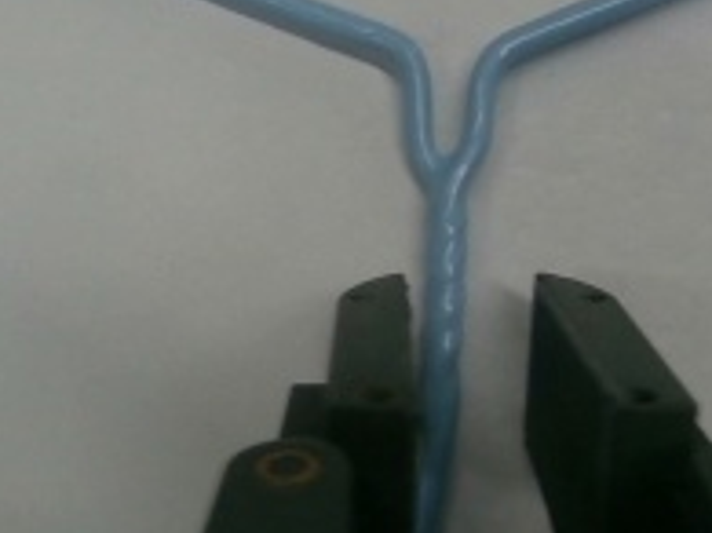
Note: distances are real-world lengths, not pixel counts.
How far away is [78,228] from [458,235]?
0.056 metres

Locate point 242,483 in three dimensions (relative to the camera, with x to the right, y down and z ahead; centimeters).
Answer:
(-0.9, 1.8, 6.7)

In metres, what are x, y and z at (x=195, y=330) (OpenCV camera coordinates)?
(-0.023, 0.009, 0.116)

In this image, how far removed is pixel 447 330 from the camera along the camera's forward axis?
11.1 centimetres

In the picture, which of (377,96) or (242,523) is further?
(377,96)

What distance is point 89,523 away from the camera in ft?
0.373

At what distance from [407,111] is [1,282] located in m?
0.065

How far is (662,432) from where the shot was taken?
6.8 centimetres

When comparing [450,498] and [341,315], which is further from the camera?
[450,498]

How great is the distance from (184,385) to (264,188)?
31 millimetres

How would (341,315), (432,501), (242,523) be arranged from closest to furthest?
1. (242,523)
2. (341,315)
3. (432,501)

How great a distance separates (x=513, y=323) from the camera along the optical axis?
111mm

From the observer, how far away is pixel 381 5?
12.1cm

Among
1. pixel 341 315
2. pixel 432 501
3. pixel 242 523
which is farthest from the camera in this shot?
pixel 432 501

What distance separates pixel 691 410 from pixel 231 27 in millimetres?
88

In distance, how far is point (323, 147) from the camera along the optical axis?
11.8 centimetres

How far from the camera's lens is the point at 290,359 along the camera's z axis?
0.374 ft

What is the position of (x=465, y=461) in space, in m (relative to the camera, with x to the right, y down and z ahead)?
(0.015, 0.027, 0.109)

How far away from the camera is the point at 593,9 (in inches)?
4.57

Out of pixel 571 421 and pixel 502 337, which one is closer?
pixel 571 421

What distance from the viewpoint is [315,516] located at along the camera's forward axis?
62mm

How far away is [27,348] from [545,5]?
92 millimetres
